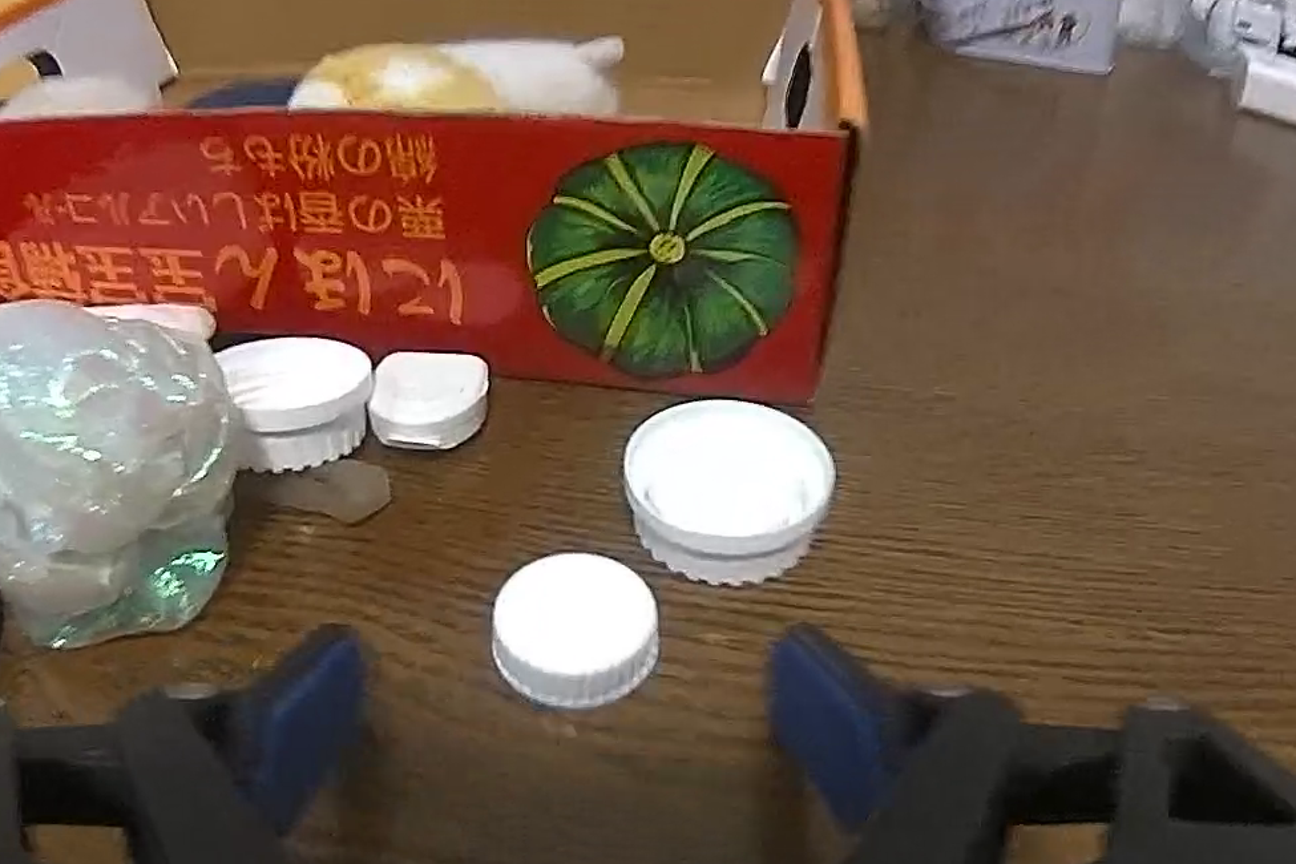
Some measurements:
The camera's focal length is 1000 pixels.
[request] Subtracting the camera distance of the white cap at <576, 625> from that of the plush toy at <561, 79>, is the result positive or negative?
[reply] positive
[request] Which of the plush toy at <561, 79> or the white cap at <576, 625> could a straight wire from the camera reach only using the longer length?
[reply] the plush toy
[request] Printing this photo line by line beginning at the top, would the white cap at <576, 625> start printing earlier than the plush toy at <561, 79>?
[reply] no
